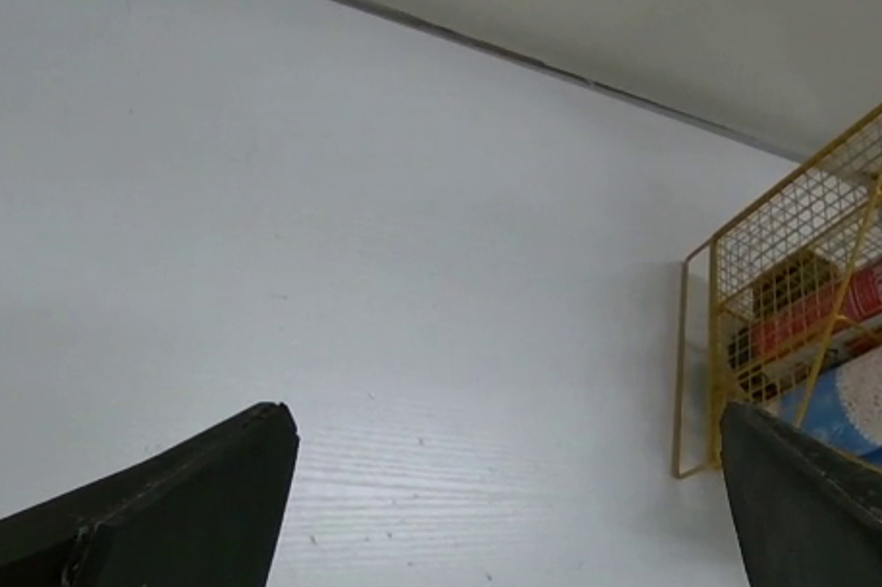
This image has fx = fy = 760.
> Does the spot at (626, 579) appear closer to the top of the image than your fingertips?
No.
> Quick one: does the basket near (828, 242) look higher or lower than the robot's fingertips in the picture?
Higher.
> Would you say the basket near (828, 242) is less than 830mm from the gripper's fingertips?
Yes.
